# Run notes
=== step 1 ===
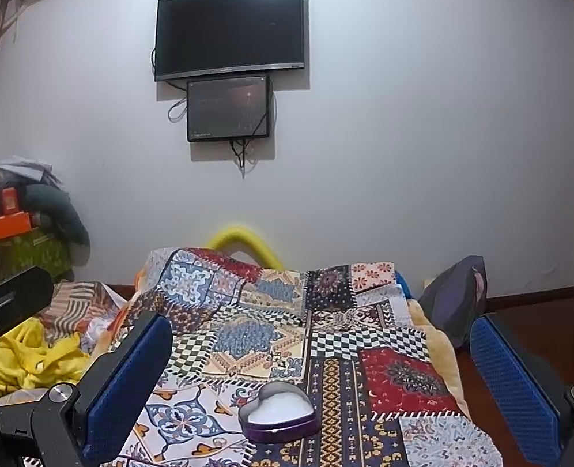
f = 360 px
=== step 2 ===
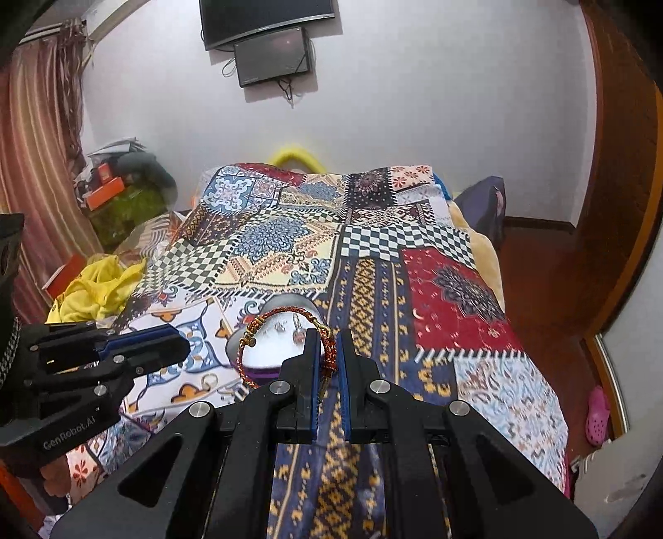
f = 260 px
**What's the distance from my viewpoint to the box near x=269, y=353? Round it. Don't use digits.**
twenty-three centimetres

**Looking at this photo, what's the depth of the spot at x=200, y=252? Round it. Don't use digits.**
forty-two centimetres

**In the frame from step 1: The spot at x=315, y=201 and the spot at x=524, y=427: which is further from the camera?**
the spot at x=315, y=201

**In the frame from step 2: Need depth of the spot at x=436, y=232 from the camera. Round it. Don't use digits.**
forty-three centimetres

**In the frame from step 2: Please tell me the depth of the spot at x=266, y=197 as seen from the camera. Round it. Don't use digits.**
sixty-five centimetres

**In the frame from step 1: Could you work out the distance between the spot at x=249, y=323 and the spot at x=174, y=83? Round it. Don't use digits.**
one hundred thirty-eight centimetres

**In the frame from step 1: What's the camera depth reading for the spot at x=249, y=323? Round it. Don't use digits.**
seventy centimetres

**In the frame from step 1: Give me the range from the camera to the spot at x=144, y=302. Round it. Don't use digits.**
eighty-six centimetres

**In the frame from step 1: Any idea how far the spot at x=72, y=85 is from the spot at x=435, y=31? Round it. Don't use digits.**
one hundred ninety-seven centimetres

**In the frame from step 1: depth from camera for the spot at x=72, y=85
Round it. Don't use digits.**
one hundred sixty-three centimetres

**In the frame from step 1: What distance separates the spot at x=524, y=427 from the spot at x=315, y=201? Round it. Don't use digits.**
one hundred sixty-four centimetres

